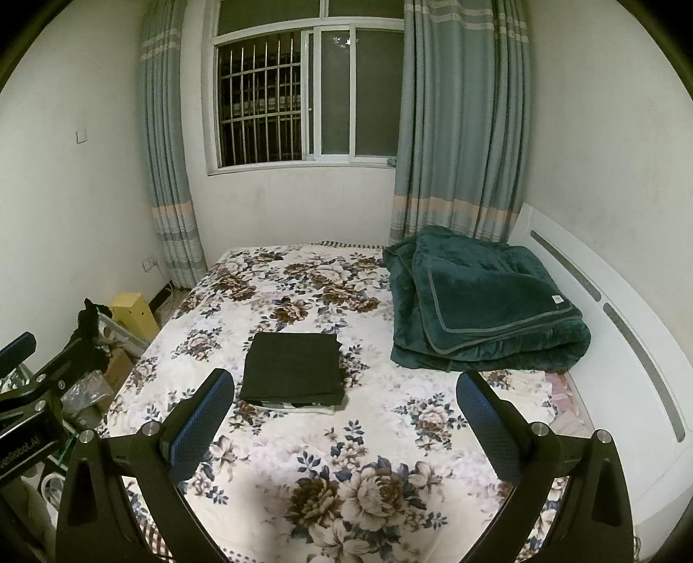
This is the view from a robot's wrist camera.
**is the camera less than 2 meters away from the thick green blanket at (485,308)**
yep

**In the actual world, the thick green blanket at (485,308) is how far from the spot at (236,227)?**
1.92 meters

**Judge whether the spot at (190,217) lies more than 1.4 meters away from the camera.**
yep

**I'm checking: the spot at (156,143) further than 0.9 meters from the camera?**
yep

